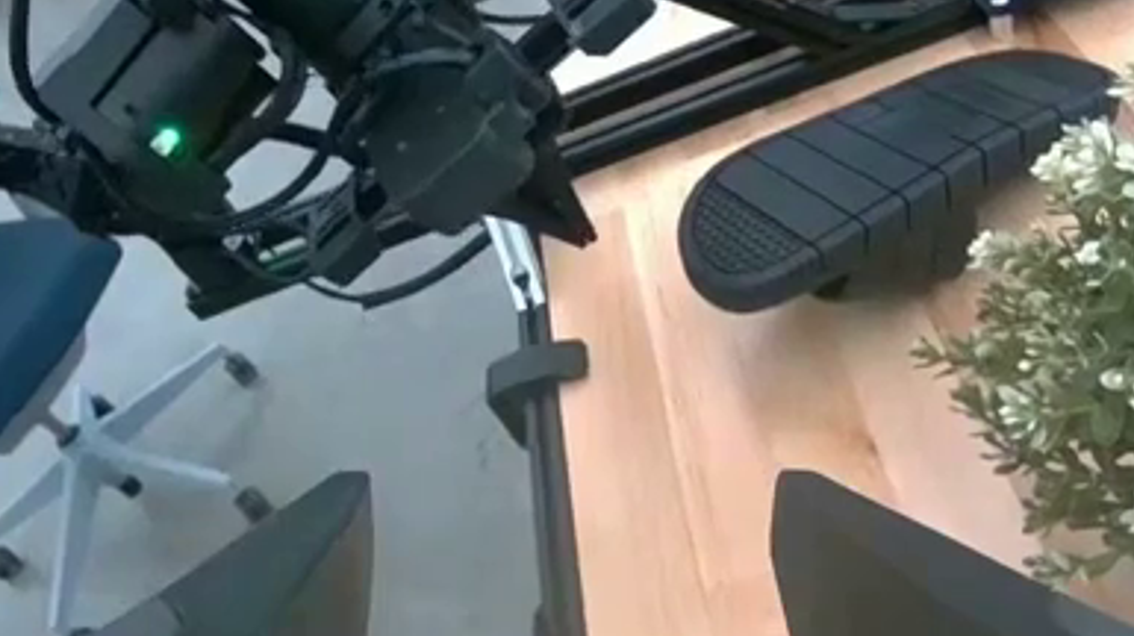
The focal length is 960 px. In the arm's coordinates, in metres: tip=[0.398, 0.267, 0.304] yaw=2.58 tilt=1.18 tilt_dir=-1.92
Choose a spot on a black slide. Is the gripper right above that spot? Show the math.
Black slide: pixel (861, 186)
Where the gripper would land: below the picture
Offset right in the picture ≈ 0.060 m
Offset up in the picture ≈ 0.302 m
Picture right, in the arm's axes = (cos(yaw), sin(yaw)) = (cos(2.58), sin(2.58)) = (-0.846, 0.533)
Picture up, in the arm's axes = (-sin(yaw), cos(yaw)) = (-0.533, -0.846)
Move = offset right × picture right + offset up × picture up = 0.060 × (-0.846, 0.533) + 0.302 × (-0.533, -0.846) = (-0.212, -0.224) m
Target = tip + move = (0.398, 0.267) + (-0.212, -0.224) = (0.186, 0.043) m
Length of the move = √((-0.212)² + (-0.224)²) = 0.308 m
Lined up (within 0.02 m)? 0.308 ≥ 0.02, so no
